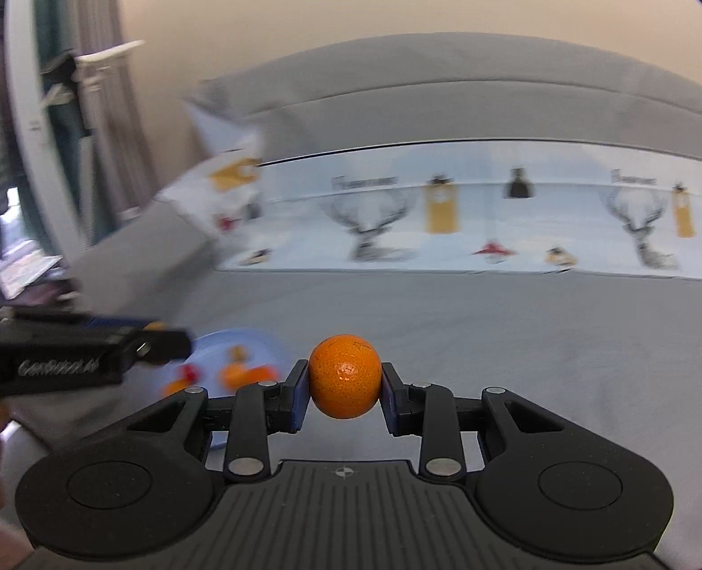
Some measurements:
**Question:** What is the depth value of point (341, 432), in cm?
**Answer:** 33.7 cm or so.

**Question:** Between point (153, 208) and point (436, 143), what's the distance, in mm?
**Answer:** They're about 570 mm apart.

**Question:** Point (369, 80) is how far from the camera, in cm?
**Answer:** About 59.1 cm.

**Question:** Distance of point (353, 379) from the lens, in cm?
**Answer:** 11.9 cm.

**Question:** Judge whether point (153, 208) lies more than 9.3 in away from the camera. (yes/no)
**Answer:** Yes

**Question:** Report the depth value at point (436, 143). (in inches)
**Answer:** Approximately 24.1 in.

